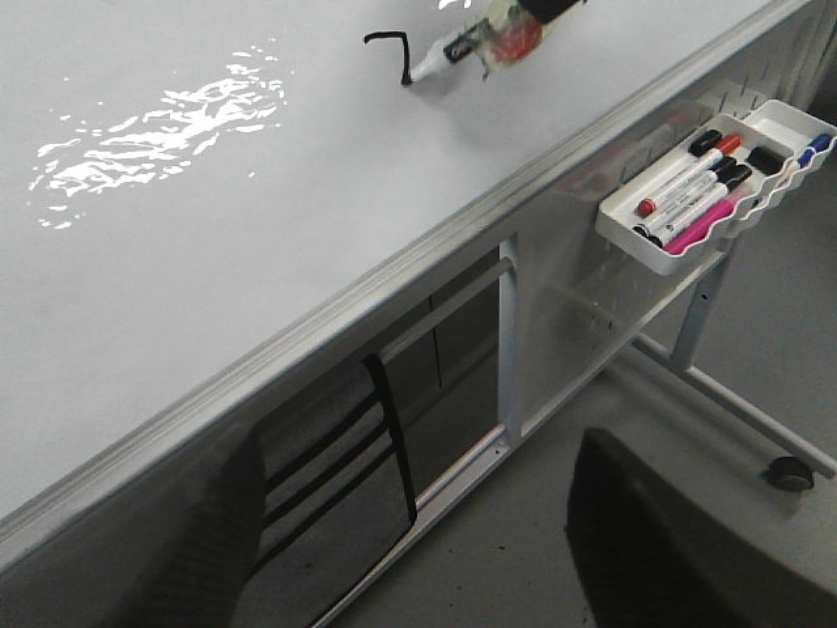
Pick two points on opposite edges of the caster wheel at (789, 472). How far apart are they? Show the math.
Physical size ≈ 5.9 cm
Opposite edges: (789, 457), (789, 491)
Size in pixels = 491 − 457 = 34 px
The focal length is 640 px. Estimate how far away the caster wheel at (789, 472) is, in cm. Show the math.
Depth = focal length × physical size ÷ size in pixels = 640 × 5.9 ÷ 34 = 111.1 cm
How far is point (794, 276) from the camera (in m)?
1.374
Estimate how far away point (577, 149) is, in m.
0.409
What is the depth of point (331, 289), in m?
0.338
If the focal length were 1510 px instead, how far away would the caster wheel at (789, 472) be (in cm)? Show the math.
Depth = focal length × physical size ÷ size in pixels = 1510 × 5.9 ÷ 34 = 262.0 cm
